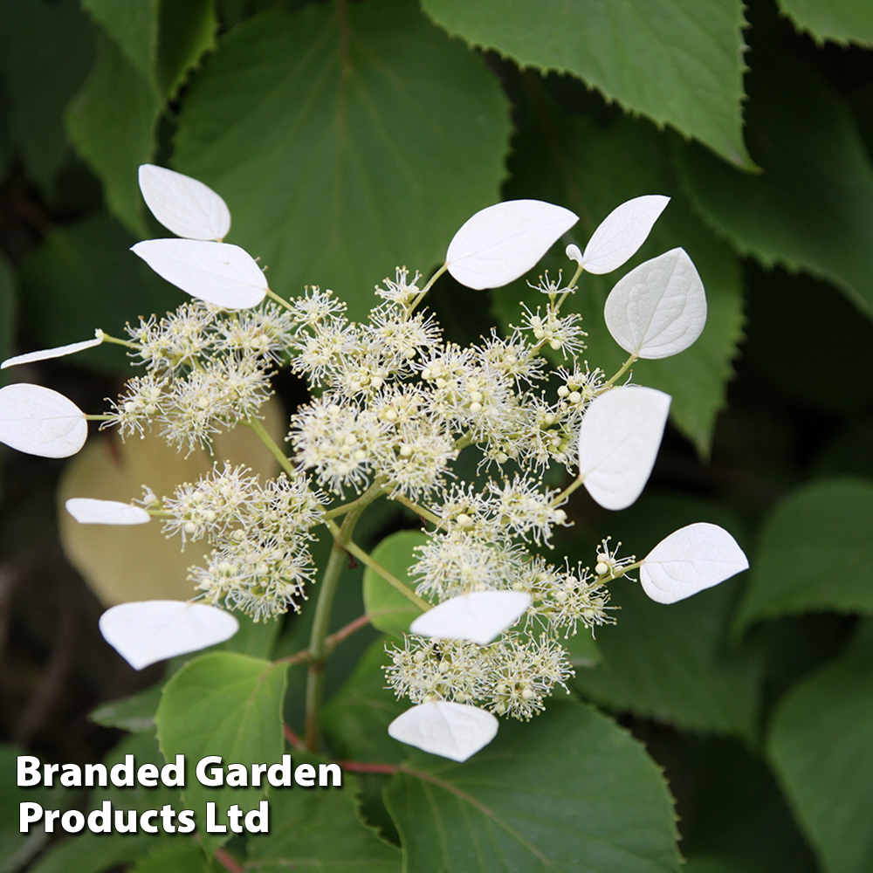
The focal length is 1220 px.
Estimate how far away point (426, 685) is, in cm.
29.3
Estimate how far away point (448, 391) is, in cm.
29.3
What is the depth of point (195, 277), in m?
0.304
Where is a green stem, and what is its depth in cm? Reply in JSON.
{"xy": [324, 619], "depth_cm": 33.9}
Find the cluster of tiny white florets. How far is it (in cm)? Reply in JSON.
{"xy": [392, 453], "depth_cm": 29.1}
